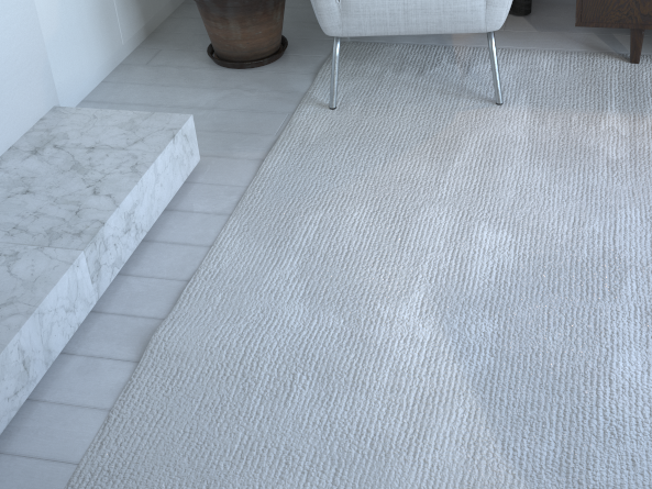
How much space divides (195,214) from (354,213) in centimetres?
39

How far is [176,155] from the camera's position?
239 cm

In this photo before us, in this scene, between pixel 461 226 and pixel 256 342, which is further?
pixel 461 226

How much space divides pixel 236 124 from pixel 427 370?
113 centimetres

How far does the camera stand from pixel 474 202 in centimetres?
229

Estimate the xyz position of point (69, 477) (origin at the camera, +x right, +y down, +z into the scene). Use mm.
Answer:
(-434, 393, 1741)

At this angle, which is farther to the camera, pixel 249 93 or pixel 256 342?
pixel 249 93

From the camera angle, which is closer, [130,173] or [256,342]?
[256,342]

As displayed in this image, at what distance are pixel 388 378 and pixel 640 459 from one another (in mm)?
470

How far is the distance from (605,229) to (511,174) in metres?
0.31

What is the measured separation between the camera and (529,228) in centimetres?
219

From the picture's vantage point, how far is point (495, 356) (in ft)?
6.14

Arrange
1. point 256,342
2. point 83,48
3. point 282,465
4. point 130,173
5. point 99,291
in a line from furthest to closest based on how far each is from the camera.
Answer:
point 83,48
point 130,173
point 99,291
point 256,342
point 282,465

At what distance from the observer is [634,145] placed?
2441 millimetres

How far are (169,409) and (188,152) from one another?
82 centimetres

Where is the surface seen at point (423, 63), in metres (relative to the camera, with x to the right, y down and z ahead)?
(0.30, -0.55, 2.94)

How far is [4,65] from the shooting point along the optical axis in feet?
7.66

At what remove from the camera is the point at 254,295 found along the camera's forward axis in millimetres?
2084

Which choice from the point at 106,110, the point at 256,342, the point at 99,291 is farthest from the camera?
the point at 106,110

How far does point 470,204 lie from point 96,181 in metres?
0.86

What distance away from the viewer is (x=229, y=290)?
2103 millimetres

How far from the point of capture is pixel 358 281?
2.09 metres

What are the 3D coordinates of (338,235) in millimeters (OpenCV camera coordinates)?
(28, -21, 2238)
